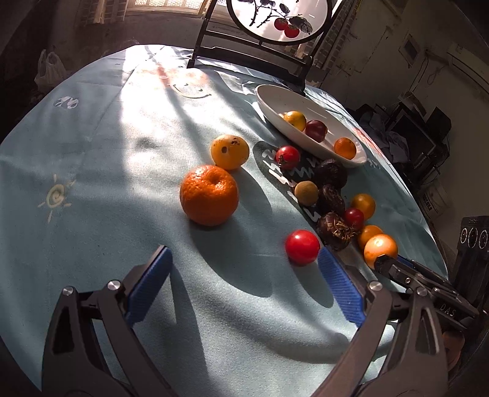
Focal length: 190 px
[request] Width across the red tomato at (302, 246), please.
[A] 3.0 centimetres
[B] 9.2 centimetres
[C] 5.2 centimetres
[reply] [A]
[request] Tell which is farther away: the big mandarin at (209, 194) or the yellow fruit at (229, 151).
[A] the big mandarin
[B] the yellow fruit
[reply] [B]
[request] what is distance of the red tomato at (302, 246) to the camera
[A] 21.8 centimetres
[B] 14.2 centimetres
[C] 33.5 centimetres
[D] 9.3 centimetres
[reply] [B]
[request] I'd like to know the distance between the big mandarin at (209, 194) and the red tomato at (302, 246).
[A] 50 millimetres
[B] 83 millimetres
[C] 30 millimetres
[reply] [B]
